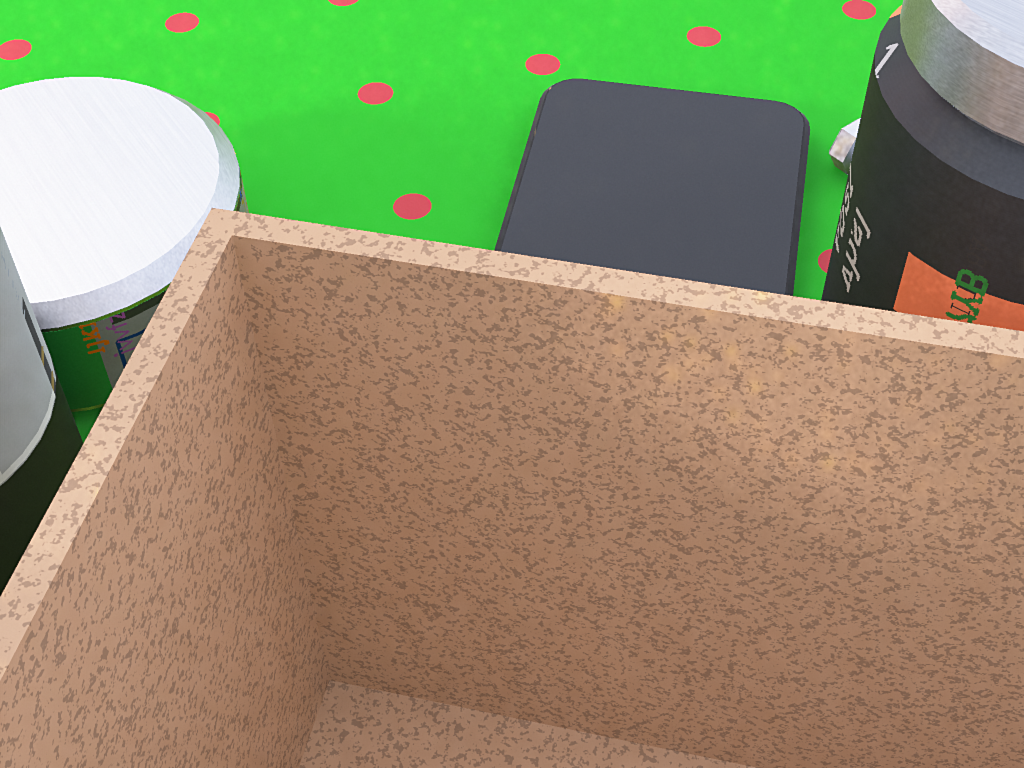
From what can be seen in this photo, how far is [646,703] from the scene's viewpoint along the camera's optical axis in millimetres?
254

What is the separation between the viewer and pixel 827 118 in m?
0.39

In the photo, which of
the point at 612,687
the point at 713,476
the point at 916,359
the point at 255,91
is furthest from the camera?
the point at 255,91

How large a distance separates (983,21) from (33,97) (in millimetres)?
236

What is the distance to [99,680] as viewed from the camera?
16.8cm

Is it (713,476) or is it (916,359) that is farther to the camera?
(713,476)

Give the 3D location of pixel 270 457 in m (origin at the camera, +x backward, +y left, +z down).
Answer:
(-0.217, 0.037, 0.011)

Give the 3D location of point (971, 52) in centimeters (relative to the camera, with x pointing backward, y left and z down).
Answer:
(-19.0, -6.1, -4.4)

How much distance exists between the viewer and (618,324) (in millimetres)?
183

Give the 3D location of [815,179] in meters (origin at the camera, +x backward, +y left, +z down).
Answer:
(-0.373, -0.079, -0.053)

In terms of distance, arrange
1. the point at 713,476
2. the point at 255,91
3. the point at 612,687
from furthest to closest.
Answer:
the point at 255,91
the point at 612,687
the point at 713,476

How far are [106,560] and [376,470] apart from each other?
61 millimetres

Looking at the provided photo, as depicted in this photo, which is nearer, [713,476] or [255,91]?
[713,476]

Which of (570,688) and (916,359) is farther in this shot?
(570,688)

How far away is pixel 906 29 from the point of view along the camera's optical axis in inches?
8.06

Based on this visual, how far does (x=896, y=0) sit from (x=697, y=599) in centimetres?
26.2

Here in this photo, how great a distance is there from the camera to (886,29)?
0.22 meters

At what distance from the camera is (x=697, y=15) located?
1.380 ft

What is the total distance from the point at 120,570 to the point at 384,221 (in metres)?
0.20

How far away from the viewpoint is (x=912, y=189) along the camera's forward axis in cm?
20.8

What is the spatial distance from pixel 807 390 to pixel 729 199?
17.9 centimetres

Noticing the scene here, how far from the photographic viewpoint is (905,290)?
0.22 meters
